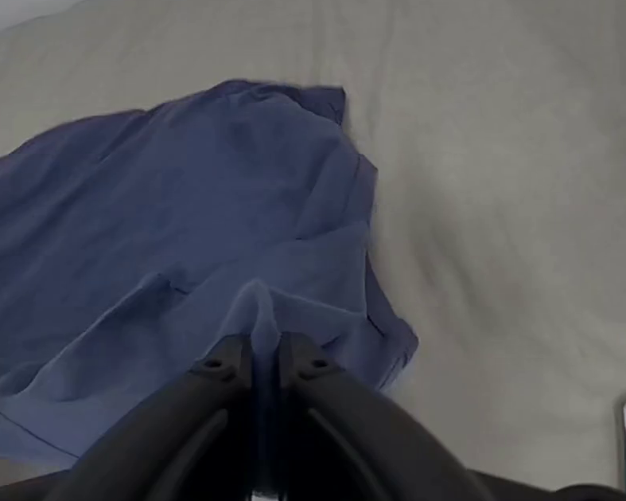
Input: How far is it from the point at (418, 335) over to the point at (68, 109)? Answer in m. Digits only.
Output: 0.499
Input: How far is it from the point at (3, 125) over to the point at (500, 185)? Answer in m. Digits only.
Output: 0.636
Input: How far is it from the point at (558, 124) over to the point at (478, 203)? Answer in m. Digits only.
Output: 0.108
Input: From where the camera stands, is the point at (391, 188) or the point at (68, 109) closer?
Output: point at (391, 188)
Input: depth from camera for the point at (418, 335)
Answer in m. Digits only.
Output: 0.292
Input: I'd like to know how much farther the point at (3, 125) is than the point at (558, 124) from where the camera is. Answer in m. Digits only.
Output: 0.191
